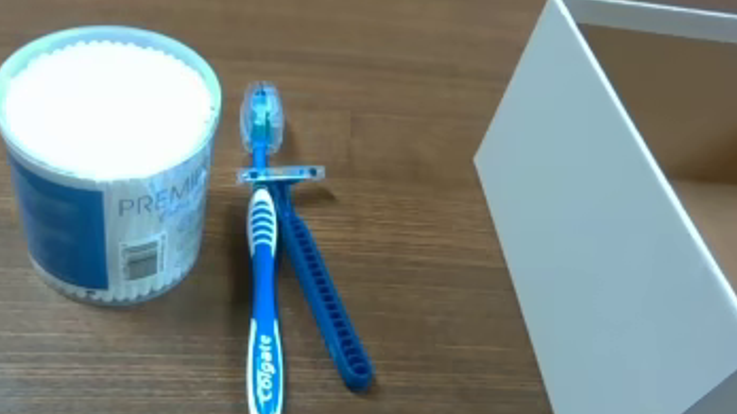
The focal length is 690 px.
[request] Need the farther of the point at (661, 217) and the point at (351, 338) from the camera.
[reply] the point at (351, 338)
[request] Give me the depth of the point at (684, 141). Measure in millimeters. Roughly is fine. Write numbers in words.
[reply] three hundred ninety millimetres
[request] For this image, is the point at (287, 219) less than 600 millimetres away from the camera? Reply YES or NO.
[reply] YES
